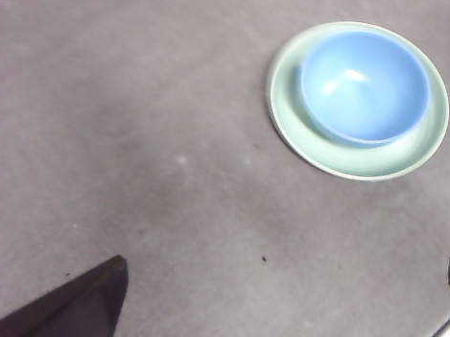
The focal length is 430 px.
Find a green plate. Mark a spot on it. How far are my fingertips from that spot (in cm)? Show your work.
Where the fingertips would meet: at (293, 265), depth ~ 12.3 cm
Green plate: at (399, 157), depth ~ 48.2 cm
Ahead = object depth - fingertip depth = 48.2 - 12.3 = 35.9 cm
Right of the fingertips ~ 12.0 cm
Down from the fingertips ~ -3.3 cm
Straight-line distance = sqrt(ahead**2 + right**2 + down**2) = sqrt(35.9**2 + 12.0**2 + (-3.3)**2) = 38.0 cm
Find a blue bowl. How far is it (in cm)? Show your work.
Pixel: (365, 92)
Edge pixels: (329, 36), (396, 137)
Span in the image = sqrt((396 - 329)**2 + (137 - 36)**2) = 121 px
Physical span ~ 13.0 cm
Depth = focal length * physical span / span in the image = 430 * 13.0 / 121 = 46.2 cm
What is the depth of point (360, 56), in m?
0.495
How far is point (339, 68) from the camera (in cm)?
50.4
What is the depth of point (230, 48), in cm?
52.9
